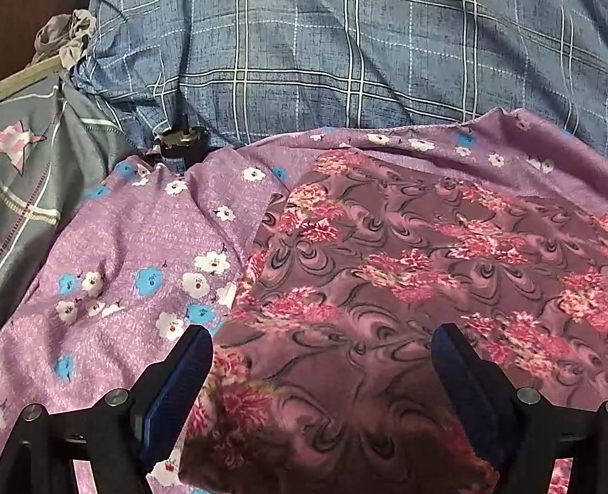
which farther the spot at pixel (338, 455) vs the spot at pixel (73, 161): The spot at pixel (73, 161)
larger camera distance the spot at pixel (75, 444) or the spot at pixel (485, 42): The spot at pixel (485, 42)
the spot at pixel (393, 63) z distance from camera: 260 mm
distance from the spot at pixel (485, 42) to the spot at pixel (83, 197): 439 mm
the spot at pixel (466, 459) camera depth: 109 mm
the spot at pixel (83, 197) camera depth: 307 mm
